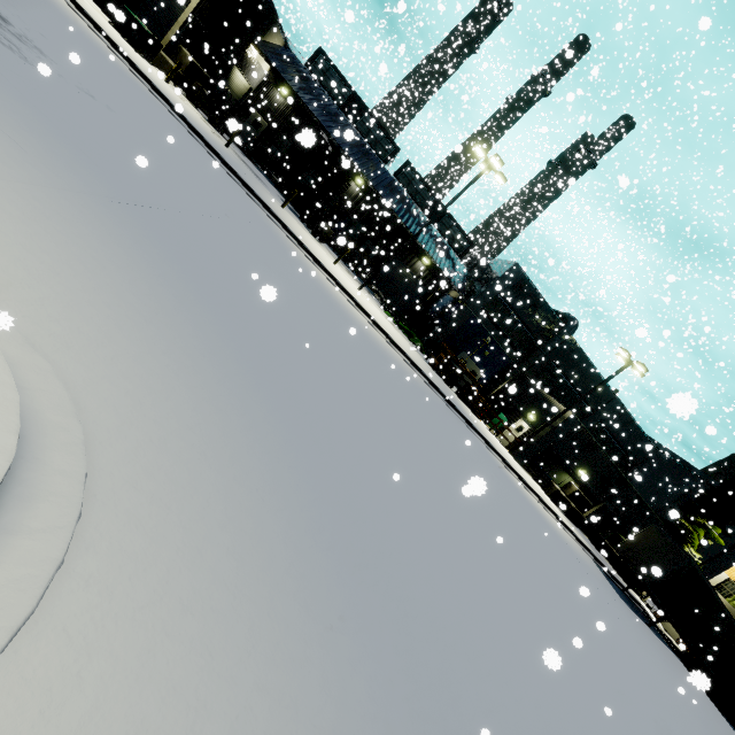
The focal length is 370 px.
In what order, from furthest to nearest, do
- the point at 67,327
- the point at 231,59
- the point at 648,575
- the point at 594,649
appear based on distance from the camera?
the point at 231,59, the point at 648,575, the point at 594,649, the point at 67,327

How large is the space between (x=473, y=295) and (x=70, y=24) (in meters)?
26.7

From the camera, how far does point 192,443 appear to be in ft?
9.99

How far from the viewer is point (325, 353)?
800 cm

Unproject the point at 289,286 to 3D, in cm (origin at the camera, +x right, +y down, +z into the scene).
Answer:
(-206, -215, 976)

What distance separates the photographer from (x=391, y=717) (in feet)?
8.82

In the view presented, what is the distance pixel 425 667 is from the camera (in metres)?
3.37

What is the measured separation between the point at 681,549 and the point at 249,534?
2627cm

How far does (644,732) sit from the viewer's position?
283 inches

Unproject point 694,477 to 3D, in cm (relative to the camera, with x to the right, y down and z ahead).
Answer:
(4509, 1514, 5072)

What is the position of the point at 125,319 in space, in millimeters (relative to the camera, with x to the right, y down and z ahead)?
(-2279, -449, 3465)

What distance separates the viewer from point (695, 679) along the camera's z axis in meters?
3.56

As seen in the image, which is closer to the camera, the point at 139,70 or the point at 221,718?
the point at 221,718

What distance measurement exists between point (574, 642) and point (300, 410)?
6.67 metres

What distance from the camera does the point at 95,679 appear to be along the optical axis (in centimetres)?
160

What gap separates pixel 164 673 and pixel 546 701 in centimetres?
533

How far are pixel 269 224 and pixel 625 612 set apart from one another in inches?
935

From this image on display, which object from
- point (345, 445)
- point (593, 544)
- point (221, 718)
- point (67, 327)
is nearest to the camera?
point (221, 718)

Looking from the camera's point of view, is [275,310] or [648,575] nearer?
[275,310]

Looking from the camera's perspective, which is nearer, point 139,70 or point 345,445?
point 345,445

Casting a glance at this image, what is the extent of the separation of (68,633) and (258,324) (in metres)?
4.85

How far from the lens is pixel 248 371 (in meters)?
4.65

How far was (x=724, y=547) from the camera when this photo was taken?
43.2 metres
